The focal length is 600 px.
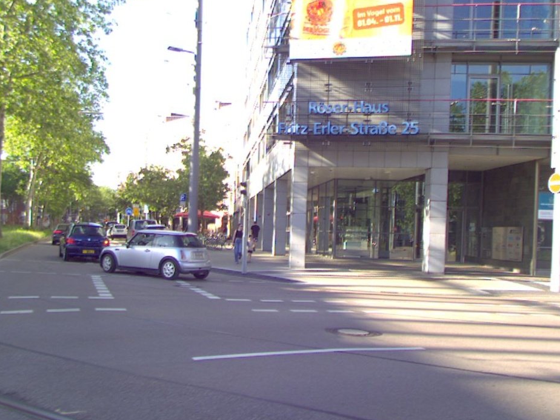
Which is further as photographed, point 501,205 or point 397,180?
point 397,180

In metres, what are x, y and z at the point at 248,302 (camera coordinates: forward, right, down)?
(12.19, -0.66, 1.81)

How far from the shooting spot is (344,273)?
22.0 m

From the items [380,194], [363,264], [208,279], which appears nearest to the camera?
[208,279]

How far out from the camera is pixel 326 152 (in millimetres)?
23738

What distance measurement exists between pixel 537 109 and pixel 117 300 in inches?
775

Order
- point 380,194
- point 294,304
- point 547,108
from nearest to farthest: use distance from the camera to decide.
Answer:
point 294,304 < point 547,108 < point 380,194

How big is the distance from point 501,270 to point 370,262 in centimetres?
533

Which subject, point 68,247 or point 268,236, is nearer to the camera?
point 68,247

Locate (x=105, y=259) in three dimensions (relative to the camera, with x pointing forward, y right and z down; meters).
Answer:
(18.33, -5.42, 1.48)

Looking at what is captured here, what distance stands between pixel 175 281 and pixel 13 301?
6831mm

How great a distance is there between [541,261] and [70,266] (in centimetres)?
1779

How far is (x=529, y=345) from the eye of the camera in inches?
318

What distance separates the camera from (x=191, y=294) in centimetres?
1325

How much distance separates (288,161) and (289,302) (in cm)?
1354

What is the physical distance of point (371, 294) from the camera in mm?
15570

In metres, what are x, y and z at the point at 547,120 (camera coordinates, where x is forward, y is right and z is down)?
(23.81, 10.17, -3.24)

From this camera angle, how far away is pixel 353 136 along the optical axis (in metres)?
22.6

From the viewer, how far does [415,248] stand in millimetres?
28355

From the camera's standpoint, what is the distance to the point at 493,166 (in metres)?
27.6

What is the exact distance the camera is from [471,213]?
28.7m

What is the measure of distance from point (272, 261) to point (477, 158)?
374 inches

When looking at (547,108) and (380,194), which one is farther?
(380,194)
